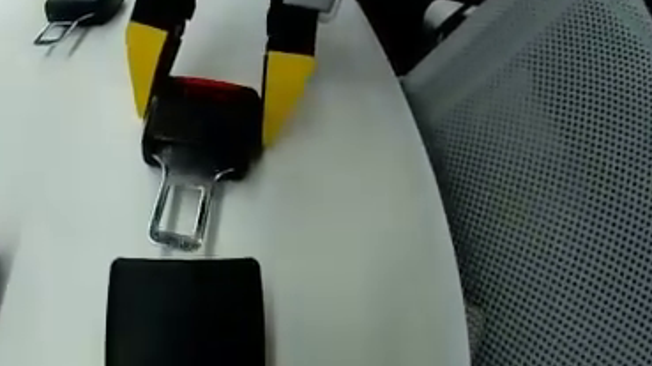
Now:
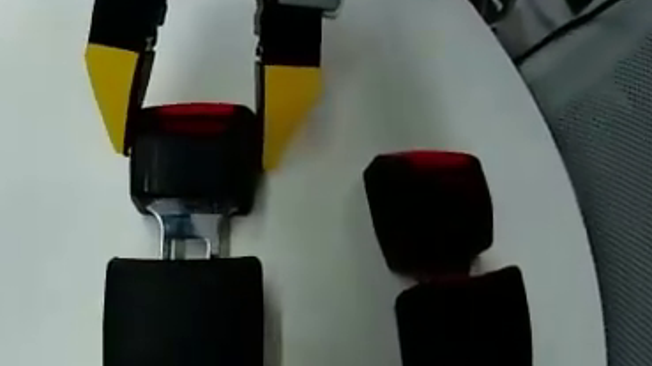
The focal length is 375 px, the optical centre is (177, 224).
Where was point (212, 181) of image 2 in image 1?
moved
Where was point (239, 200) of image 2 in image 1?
moved
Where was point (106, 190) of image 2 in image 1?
out of view
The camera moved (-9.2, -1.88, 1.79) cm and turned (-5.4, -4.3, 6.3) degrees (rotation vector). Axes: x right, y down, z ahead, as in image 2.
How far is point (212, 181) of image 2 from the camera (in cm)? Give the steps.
In image 1: it moved, so can't triangulate
Estimated depth ≈ 13.7 cm
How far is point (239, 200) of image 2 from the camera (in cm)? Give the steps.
In image 1: it moved, so can't triangulate
Estimated depth ≈ 14.1 cm
